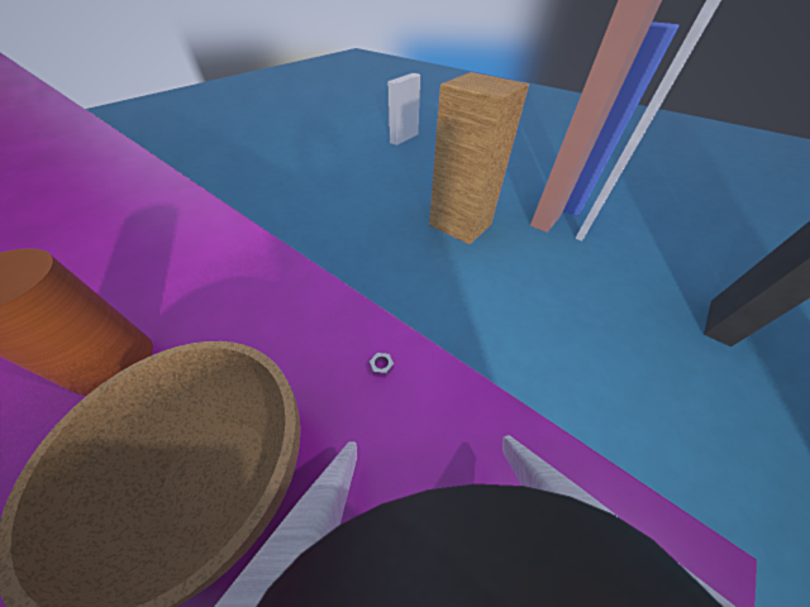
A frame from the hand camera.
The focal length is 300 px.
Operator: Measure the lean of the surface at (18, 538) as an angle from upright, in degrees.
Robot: 3
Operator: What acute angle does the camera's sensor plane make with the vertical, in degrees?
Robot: 50
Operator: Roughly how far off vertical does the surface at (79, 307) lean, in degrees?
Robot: 0
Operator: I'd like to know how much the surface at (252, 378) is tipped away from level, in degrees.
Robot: 66
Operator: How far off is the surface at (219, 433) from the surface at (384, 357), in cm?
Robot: 9.7
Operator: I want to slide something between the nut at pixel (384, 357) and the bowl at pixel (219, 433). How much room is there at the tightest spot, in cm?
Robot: 4.9
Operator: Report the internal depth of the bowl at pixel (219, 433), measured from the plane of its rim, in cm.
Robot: 4.1
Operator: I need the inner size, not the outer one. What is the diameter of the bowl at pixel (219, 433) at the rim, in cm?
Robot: 9.1
